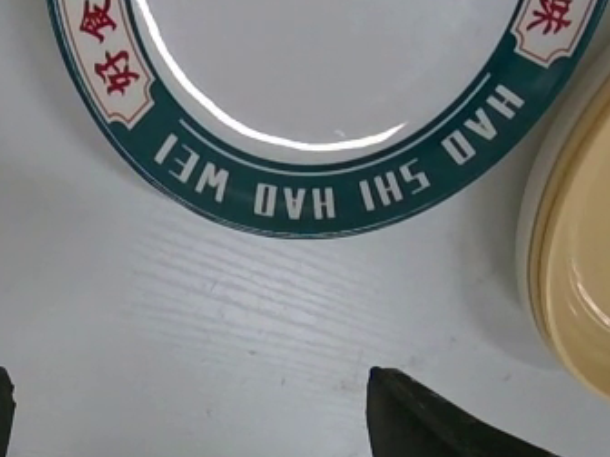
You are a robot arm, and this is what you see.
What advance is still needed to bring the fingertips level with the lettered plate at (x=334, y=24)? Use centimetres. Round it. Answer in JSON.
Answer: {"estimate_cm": 13}
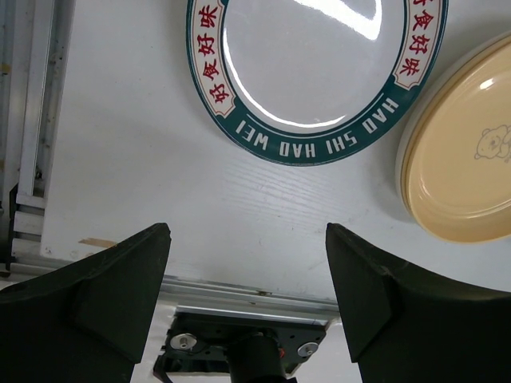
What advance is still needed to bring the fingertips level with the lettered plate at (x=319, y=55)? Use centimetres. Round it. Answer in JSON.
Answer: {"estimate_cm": 14}
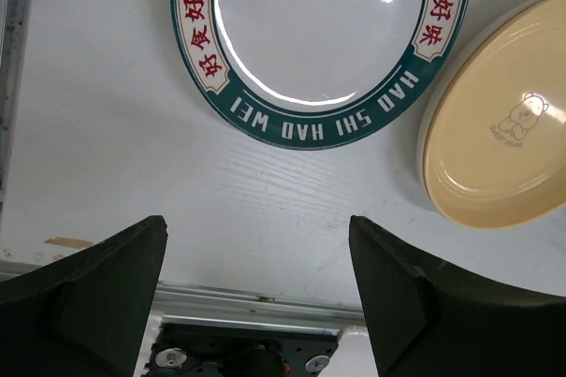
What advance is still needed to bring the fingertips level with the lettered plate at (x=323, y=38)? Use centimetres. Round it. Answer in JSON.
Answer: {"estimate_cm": 13}
